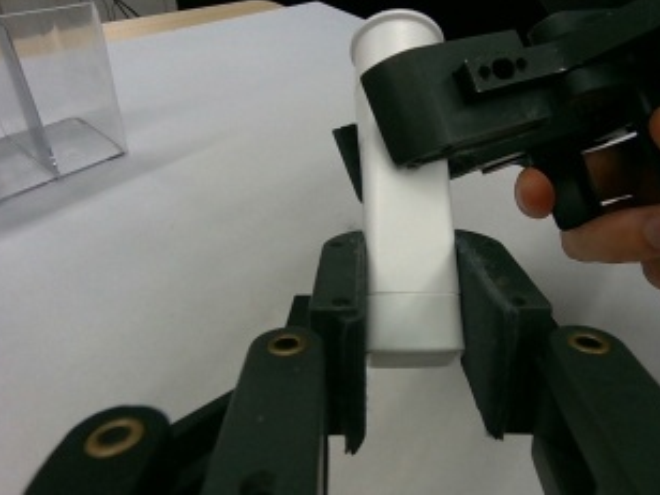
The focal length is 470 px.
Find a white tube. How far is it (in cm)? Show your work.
Pixel: (412, 277)
Opposite edges: (364, 190), (449, 185)
Span in pixels = √((449 − 364)² + (190 − 185)²) = 85 px
Physical span ≈ 1.7 cm
Distance = focal length × physical span ÷ span in pixels = 470 × 1.7 ÷ 85 = 9.4 cm
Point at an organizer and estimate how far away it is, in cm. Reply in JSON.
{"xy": [18, 114], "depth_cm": 21.8}
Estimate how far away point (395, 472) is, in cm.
16.4
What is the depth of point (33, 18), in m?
0.203
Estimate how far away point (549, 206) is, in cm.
16.1
